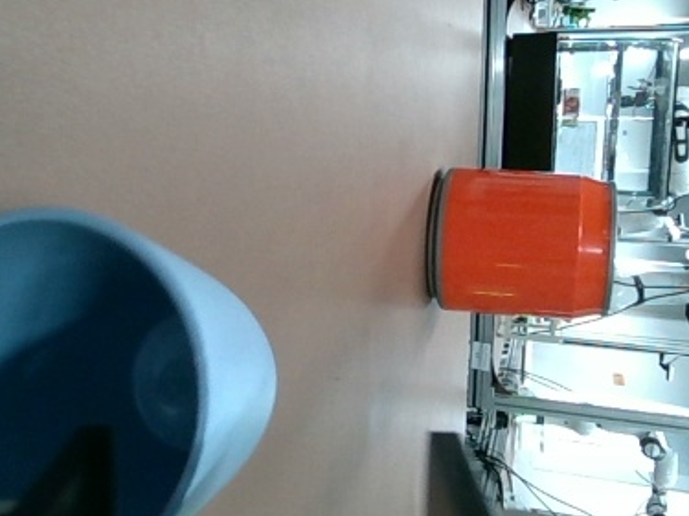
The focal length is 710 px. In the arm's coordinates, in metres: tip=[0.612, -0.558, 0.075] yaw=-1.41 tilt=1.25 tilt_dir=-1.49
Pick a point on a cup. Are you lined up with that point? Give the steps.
Cup: pixel (54, 384)
Spot straight below the gripper: (216, 475)
Error right in the image ~ 0.013 m, after correcting for the viewing angle (in raw pixels, the point is left of the landing spot)
Error up in the image ~ 0.011 m
Image right, in the arm's axes = (cos(yaw), sin(yaw)) = (cos(-1.41), sin(-1.41)) = (0.160, -0.987)
Image up, in the arm's axes = (-sin(yaw), cos(yaw)) = (0.987, 0.160)
Move = error right * image right + error up * image up = 0.013 * (0.160, -0.987) + 0.011 * (0.987, 0.160) = (0.013, -0.011) m
Goal = tip + move = (0.612, -0.558) + (0.013, -0.011) = (0.625, -0.569) m
Distance to move = sqrt(0.013**2 + (-0.011)**2) = 0.017 m
Lined up (within 0.02 m)? 0.017 < 0.02, so yes
